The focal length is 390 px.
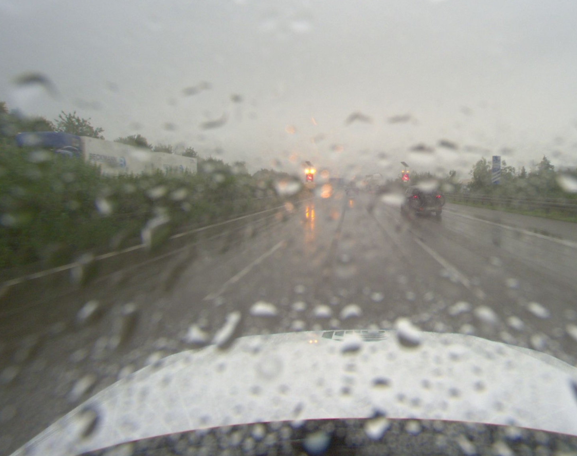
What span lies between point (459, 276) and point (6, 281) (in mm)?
7593

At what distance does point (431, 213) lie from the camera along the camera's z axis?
58.7ft

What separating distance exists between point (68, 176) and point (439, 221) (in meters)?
14.7

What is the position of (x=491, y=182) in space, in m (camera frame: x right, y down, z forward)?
(15.78, -3.45, 27.46)

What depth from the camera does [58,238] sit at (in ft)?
31.3

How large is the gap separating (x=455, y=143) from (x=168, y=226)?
23.1 m

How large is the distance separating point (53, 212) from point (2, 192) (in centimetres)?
165

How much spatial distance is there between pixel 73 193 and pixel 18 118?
3523 cm

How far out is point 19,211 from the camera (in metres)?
8.64

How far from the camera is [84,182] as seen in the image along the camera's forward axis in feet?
35.6

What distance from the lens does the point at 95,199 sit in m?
10.9

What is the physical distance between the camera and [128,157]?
28.6 metres

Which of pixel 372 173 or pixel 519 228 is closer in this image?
pixel 519 228

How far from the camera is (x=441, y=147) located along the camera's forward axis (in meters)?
28.6

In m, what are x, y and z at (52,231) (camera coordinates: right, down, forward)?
(-4.99, -0.01, 9.37)

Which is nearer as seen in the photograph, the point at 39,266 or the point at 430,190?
the point at 39,266

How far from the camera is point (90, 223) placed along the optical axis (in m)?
10.7

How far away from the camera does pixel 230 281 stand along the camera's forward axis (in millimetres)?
6671

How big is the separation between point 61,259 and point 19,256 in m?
0.85

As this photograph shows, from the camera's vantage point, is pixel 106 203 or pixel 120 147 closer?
pixel 106 203

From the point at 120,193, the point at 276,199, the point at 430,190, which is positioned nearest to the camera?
the point at 120,193

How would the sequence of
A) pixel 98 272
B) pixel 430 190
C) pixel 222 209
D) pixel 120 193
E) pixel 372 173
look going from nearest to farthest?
pixel 98 272, pixel 120 193, pixel 430 190, pixel 222 209, pixel 372 173

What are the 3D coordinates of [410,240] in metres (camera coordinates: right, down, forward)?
(6.00, 0.56, 18.14)
